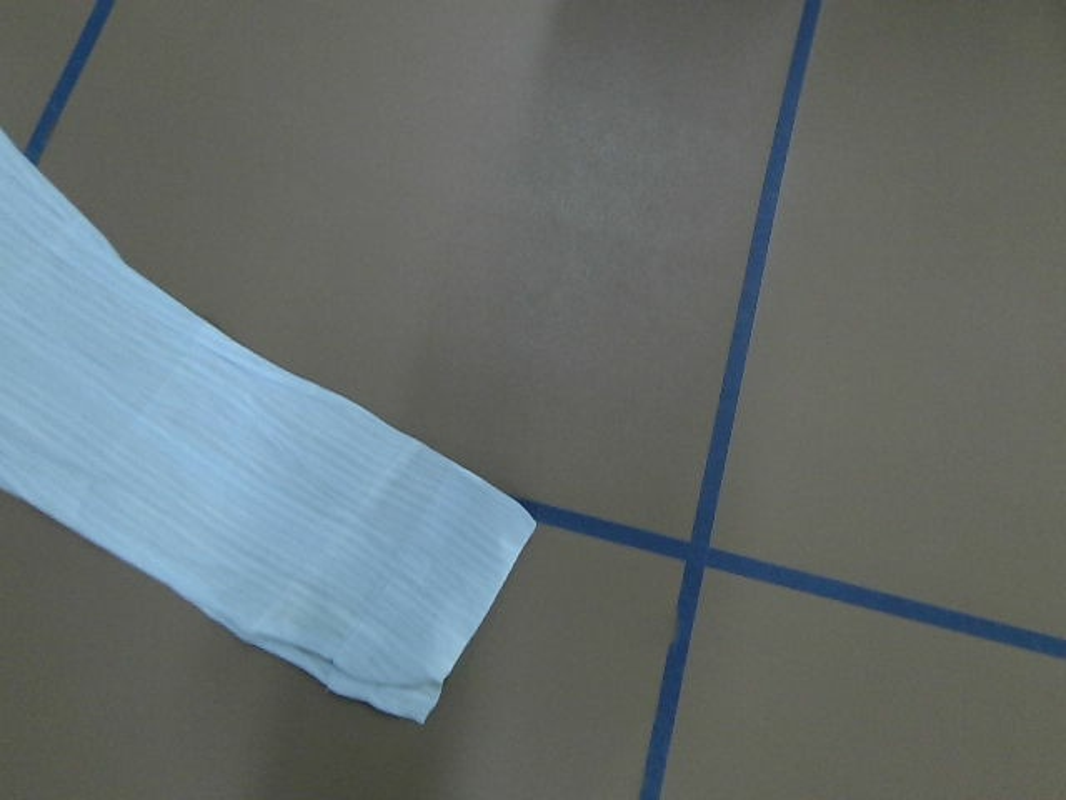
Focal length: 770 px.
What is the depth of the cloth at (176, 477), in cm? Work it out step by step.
Physical size ≈ 11.8 cm
Edges: (120, 556), (262, 359)
Apparent size = sqrt((262 - 120)^2 + (556 - 359)^2) = 243 px
Depth = focal length * physical size / apparent size = 770 * 11.8 / 243 = 37.4 cm
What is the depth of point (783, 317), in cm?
42.7
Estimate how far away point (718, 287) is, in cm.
42.9
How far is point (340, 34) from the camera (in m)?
0.447
